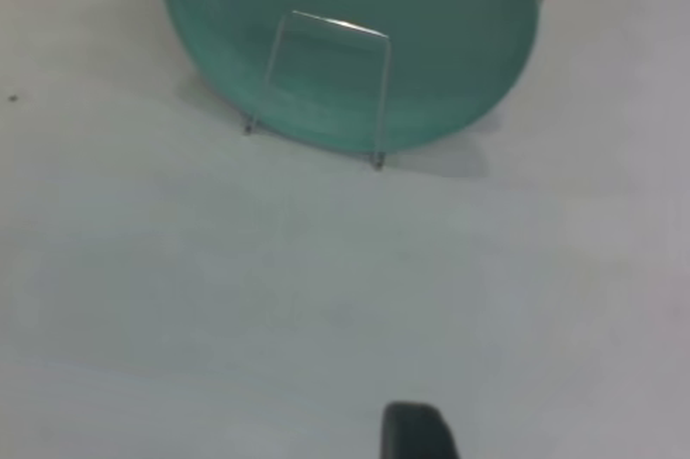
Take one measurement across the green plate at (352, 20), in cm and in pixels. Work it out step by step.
Actual size ≈ 20.5 cm
Edges: (179, 35), (535, 35)
Apparent size = 535 - 179 = 356 px
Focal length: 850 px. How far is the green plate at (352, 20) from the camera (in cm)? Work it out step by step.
Distance from the camera = focal length · actual size / apparent size = 850 · 20.5 / 356 = 48.9 cm
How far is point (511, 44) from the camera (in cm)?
46.0
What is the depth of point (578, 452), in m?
0.44
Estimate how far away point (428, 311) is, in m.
0.48
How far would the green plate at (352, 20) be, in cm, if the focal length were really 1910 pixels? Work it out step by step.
Distance from the camera = focal length · actual size / apparent size = 1910 · 20.5 / 356 = 110.0 cm
